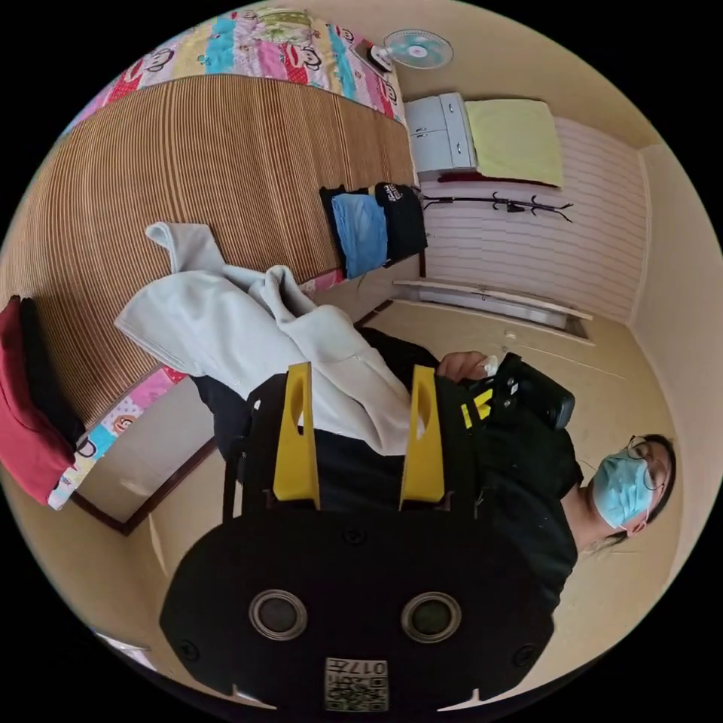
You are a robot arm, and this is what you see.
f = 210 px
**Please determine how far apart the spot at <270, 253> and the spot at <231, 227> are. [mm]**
That's roughly 127 millimeters.

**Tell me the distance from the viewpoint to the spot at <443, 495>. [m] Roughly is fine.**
It's 0.06 meters away.

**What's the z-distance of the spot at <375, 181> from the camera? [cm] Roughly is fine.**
About 71 centimeters.

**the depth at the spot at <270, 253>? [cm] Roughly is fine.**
The depth is 47 centimeters.

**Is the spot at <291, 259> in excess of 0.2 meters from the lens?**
yes

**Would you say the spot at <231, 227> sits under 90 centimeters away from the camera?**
yes

